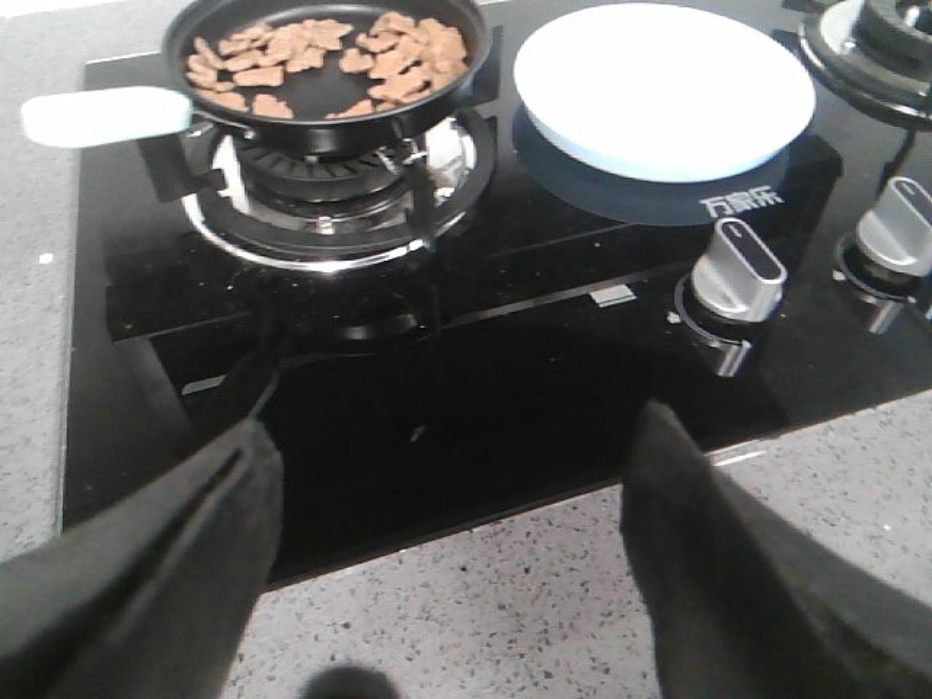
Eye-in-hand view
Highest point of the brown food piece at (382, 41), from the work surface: 70 millimeters
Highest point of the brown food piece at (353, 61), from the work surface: 69 millimeters
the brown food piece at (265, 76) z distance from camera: 376 millimeters
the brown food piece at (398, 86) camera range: 368 millimeters
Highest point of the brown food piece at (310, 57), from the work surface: 70 millimeters
